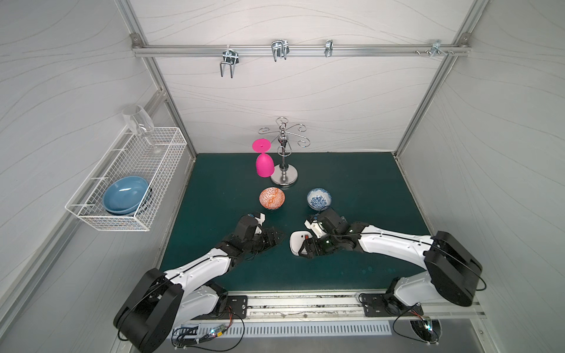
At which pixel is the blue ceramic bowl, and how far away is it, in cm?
(123, 194), 62.6 cm
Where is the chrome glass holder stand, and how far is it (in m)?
(284, 174), 1.110 m
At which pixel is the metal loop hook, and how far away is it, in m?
(280, 47), 0.778 m
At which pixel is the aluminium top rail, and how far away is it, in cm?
(139, 50), 77.6 cm
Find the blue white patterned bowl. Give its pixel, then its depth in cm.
(318, 199), 102.4 cm
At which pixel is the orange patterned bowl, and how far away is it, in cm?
(272, 198), 102.3 cm
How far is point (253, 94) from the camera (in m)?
0.98
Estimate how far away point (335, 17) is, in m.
0.76
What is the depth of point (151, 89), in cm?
88.4
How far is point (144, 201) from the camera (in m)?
0.58
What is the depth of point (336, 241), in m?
0.66
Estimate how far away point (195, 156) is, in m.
1.23
